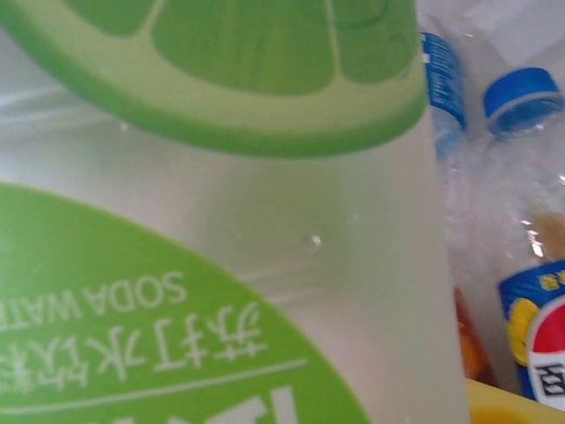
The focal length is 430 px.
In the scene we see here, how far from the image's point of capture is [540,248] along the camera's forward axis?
0.164 metres

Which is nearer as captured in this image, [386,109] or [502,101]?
[386,109]

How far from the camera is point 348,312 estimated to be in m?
0.052

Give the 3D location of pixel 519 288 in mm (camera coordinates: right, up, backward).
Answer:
(88, -29, -163)

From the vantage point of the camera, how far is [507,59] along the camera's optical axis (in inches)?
9.59

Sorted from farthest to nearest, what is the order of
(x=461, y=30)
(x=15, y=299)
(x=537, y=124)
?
(x=461, y=30)
(x=537, y=124)
(x=15, y=299)

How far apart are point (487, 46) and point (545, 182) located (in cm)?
7.8

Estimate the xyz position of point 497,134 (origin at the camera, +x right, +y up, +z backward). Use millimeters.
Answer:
(102, 37, -211)

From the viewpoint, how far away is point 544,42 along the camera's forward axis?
24.2 centimetres

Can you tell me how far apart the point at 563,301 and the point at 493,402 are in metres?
0.101

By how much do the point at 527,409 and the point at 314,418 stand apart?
0.038m

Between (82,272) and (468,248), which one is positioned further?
(468,248)

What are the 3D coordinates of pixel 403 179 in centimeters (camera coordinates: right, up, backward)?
(1.5, 0.4, -5.5)

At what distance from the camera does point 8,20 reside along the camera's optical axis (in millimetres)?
44

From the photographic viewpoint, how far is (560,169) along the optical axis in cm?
21.0

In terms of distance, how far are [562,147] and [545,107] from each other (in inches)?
1.27

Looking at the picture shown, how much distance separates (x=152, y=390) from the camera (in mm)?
47

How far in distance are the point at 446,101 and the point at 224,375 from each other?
0.199 metres

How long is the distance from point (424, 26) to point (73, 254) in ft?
0.809

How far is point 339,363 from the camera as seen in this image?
51 mm

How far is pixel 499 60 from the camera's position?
0.796 ft

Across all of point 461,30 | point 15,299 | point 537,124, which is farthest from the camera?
point 461,30

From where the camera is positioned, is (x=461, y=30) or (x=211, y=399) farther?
(x=461, y=30)
